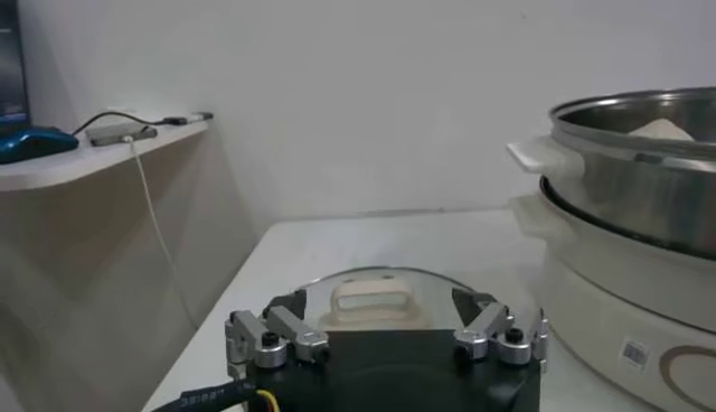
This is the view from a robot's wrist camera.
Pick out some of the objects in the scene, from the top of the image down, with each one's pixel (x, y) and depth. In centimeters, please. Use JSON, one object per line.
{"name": "gray power bank", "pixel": [113, 134], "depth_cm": 49.1}
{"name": "blue computer mouse", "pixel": [34, 142], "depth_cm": 43.4}
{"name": "white wall shelf", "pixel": [67, 167], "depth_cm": 38.8}
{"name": "stainless steel steamer pot", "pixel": [657, 193], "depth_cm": 23.8}
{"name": "glass pot lid", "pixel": [377, 298], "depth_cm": 38.7}
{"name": "white electric cooker", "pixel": [638, 314], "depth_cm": 27.2}

